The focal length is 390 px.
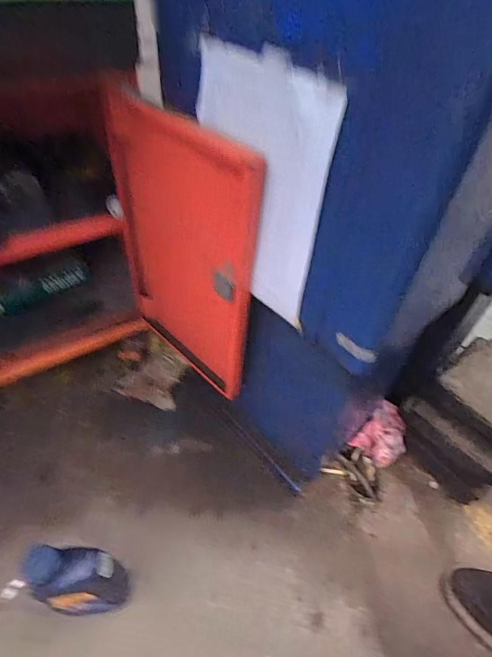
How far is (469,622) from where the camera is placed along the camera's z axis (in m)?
0.69

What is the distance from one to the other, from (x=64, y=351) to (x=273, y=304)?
510 millimetres

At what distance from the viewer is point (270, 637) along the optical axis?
0.67 metres

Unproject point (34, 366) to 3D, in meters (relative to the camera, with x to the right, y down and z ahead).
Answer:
(-0.439, 0.080, 0.814)

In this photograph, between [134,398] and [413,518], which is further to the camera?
[134,398]

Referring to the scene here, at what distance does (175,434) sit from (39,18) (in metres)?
0.77

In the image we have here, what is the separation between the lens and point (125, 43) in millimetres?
468

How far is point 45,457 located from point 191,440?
317mm

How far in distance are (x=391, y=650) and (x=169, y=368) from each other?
714mm

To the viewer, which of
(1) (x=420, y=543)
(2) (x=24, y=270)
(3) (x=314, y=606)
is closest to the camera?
(3) (x=314, y=606)

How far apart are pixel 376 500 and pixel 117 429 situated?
1.971 ft

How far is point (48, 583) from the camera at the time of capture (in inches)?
20.41

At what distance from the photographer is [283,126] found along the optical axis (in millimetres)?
408

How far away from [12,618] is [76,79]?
0.85 m

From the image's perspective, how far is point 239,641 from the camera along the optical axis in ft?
2.18

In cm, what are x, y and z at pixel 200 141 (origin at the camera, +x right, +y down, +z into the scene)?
(-5.7, -23.0, 48.4)

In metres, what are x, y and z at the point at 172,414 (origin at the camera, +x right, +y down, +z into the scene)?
(-0.178, 0.209, 0.949)

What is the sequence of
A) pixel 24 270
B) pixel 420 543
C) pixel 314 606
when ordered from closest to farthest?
pixel 314 606
pixel 420 543
pixel 24 270

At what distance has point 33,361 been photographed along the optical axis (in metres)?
0.81

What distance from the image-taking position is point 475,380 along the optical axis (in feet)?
2.61

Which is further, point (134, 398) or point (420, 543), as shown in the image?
point (134, 398)

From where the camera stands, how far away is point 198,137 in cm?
48.0
